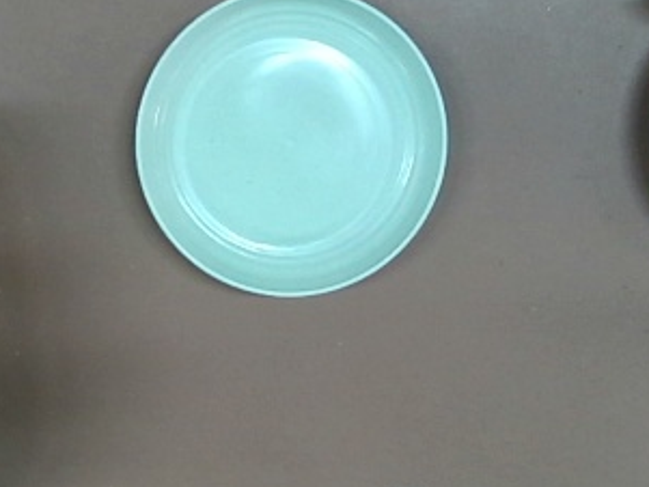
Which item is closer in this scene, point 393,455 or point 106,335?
point 106,335

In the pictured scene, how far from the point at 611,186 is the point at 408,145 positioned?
14.4 centimetres

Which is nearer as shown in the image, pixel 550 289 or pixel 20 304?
pixel 20 304

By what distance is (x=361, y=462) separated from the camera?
61.0cm

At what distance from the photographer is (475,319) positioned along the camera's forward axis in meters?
0.60

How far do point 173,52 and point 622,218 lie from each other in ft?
1.06

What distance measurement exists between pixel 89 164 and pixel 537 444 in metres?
0.37

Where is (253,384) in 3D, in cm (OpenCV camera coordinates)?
(-5.1, 9.8, 58.8)

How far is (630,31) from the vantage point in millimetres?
580

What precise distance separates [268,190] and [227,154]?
37mm

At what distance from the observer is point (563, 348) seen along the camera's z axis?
61.4cm

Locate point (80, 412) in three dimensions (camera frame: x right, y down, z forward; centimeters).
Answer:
(-17.1, 11.9, 57.5)

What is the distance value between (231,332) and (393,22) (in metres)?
0.23

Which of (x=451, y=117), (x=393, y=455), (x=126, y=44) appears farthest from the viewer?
(x=393, y=455)

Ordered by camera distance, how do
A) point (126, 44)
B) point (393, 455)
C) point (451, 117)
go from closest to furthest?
point (126, 44) < point (451, 117) < point (393, 455)

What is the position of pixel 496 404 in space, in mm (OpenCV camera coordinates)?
(118, 112, 615)

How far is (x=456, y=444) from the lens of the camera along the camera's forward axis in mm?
617

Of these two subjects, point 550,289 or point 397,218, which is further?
point 550,289

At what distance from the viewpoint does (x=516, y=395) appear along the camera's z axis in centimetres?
61.6

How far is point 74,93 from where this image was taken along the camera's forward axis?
0.54 metres

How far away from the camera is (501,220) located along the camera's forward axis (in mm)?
592

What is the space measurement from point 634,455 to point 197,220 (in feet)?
1.16

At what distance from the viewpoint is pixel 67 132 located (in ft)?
1.77
